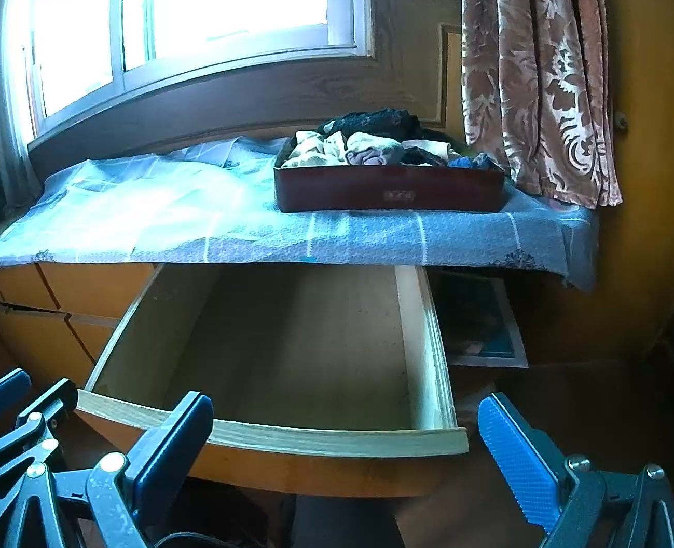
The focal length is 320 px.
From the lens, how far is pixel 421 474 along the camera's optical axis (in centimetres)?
18.8

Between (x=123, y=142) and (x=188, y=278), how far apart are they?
2.107ft

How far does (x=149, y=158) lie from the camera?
2.142 feet

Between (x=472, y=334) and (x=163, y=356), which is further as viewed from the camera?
(x=472, y=334)

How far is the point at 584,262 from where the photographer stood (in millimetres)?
334

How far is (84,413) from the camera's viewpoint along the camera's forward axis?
0.189 metres

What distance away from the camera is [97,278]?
0.404m

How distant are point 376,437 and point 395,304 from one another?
290 millimetres

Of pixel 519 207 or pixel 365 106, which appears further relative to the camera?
pixel 365 106

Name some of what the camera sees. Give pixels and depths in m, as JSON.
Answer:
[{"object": "pulled-out pale wooden drawer", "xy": [430, 346], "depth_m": 0.247}, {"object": "blue checked woven cloth", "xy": [358, 235], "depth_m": 0.299}]

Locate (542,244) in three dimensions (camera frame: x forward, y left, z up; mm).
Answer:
(296, -223, 36)

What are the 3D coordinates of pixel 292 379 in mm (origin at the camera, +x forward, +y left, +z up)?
(360, 53, -124)

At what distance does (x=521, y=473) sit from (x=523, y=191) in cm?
45.5

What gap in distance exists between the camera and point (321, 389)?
13.72 inches

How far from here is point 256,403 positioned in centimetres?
33.3

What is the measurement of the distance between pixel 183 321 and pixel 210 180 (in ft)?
0.724

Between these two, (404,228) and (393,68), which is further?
(393,68)

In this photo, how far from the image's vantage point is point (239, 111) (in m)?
0.665
